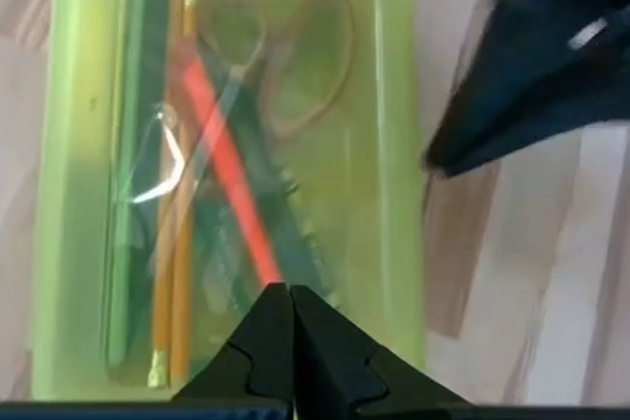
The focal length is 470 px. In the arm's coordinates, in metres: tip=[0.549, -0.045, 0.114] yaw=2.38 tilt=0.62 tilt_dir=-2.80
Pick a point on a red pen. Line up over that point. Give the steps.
Red pen: pixel (228, 167)
Going straight down, the gripper lands at: (209, 318)
Offset right in the image ~ 0.007 m
Offset up in the image ~ 0.066 m
Image right, in the arm's axes = (cos(yaw), sin(yaw)) = (cos(2.38), sin(2.38)) = (-0.724, 0.690)
Image up, in the arm's axes = (-sin(yaw), cos(yaw)) = (-0.690, -0.724)
Move = offset right * image right + offset up * image up = 0.007 * (-0.724, 0.690) + 0.066 * (-0.690, -0.724) = (-0.051, -0.043) m
Target = tip + move = (0.549, -0.045) + (-0.051, -0.043) = (0.498, -0.088) m
Distance to move = sqrt((-0.051)**2 + (-0.043)**2) = 0.067 m
Lined up before moving (within 0.02 m)? 0.067 >= 0.02, so no
